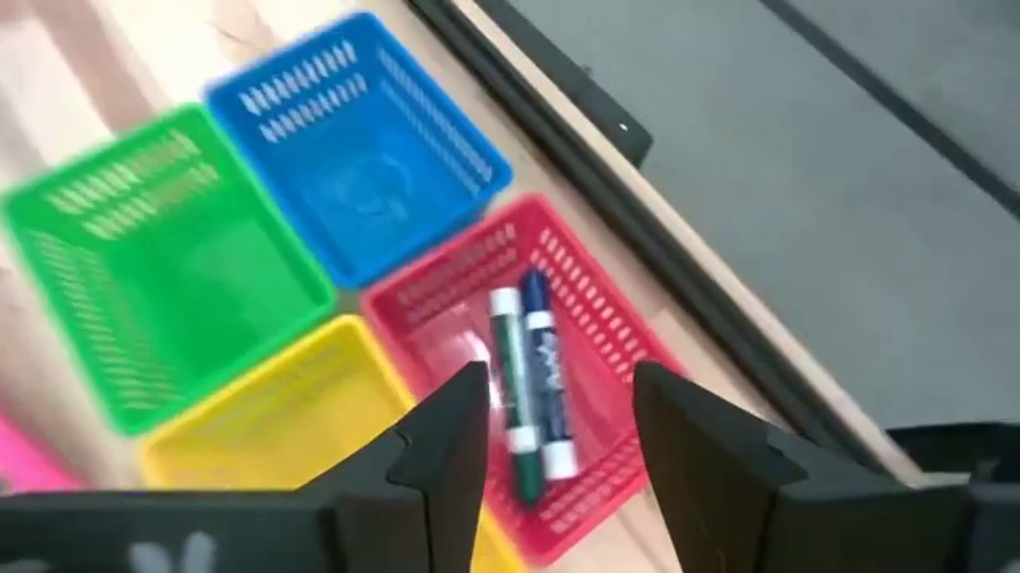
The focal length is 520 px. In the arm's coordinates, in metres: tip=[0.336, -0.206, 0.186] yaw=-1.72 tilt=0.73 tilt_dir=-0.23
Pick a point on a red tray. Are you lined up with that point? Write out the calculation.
Red tray: pixel (598, 344)
Spot straight below the gripper: (506, 442)
Gap right in the image ≈ 0.054 m
Gap up in the image ≈ 0.057 m
Image right, in the arm's axes = (cos(yaw), sin(yaw)) = (cos(-1.72), sin(-1.72)) = (-0.149, -0.989)
Image up, in the arm's axes = (-sin(yaw), cos(yaw)) = (0.989, -0.149)
Move = gap right × image right + gap up × image up = 0.054 × (-0.149, -0.989) + 0.057 × (0.989, -0.149) = (0.048, -0.062) m
Goal = tip + move = (0.336, -0.206) + (0.048, -0.062) = (0.384, -0.268) m
Distance to move = √(0.048² + (-0.062)²) = 0.078 m
Lined up (within 0.02 m)? 0.078 ≥ 0.02, so no
